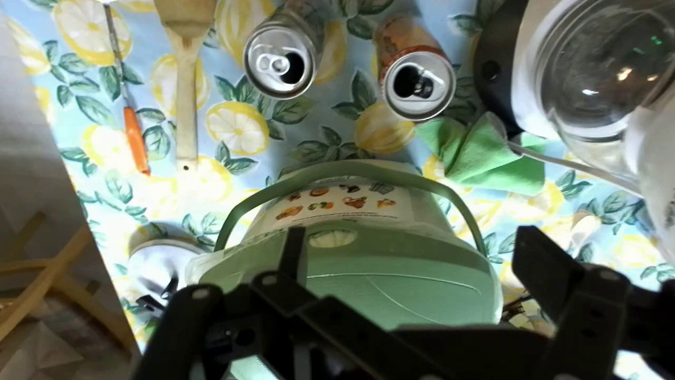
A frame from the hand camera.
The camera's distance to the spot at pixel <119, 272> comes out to 66.6 cm.
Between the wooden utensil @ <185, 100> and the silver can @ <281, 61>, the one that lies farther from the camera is the wooden utensil.
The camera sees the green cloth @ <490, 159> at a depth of 43.7 cm.
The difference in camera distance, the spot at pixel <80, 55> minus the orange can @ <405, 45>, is 15.1 cm.
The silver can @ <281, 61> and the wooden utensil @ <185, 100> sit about 22.8 cm from each other.
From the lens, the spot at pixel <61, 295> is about 127.3 cm away.
